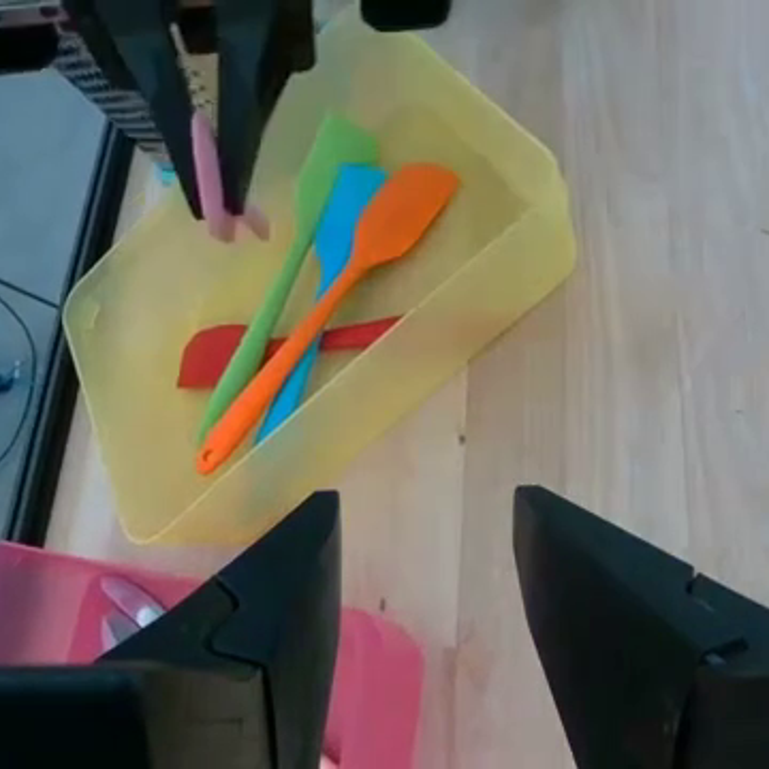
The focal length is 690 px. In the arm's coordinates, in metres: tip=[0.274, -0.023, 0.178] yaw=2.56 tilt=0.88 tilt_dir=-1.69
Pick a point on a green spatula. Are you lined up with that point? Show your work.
Green spatula: at (342, 146)
Spot straight below the gripper: (623, 619)
Error right in the picture ≈ -0.107 m
Error up in the picture ≈ 0.256 m
Picture right, in the arm's axes = (cos(yaw), sin(yaw)) = (cos(2.56), sin(2.56)) = (-0.836, 0.549)
Picture up, in the arm's axes = (-sin(yaw), cos(yaw)) = (-0.549, -0.836)
Move = error right × picture right + error up × picture up = -0.107 × (-0.836, 0.549) + 0.256 × (-0.549, -0.836) = (-0.051, -0.273) m
New position = tip + move = (0.274, -0.023) + (-0.051, -0.273) = (0.223, -0.296) m
Length of the move = √((-0.051)² + (-0.273)²) = 0.278 m
Lined up (within 0.02 m)? 0.278 ≥ 0.02, so no
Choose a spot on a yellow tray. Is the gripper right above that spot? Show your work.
Yellow tray: at (176, 285)
Spot straight below the gripper: (623, 619)
Error right in the picture ≈ -0.226 m
Error up in the picture ≈ 0.203 m
Picture right, in the arm's axes = (cos(yaw), sin(yaw)) = (cos(2.56), sin(2.56)) = (-0.836, 0.549)
Picture up, in the arm's axes = (-sin(yaw), cos(yaw)) = (-0.549, -0.836)
Move = error right × picture right + error up × picture up = -0.226 × (-0.836, 0.549) + 0.203 × (-0.549, -0.836) = (0.077, -0.294) m
New position = tip + move = (0.274, -0.023) + (0.077, -0.294) = (0.351, -0.317) m
Length of the move = √(0.077² + (-0.294)²) = 0.304 m
Lined up (within 0.02 m)? 0.304 ≥ 0.02, so no
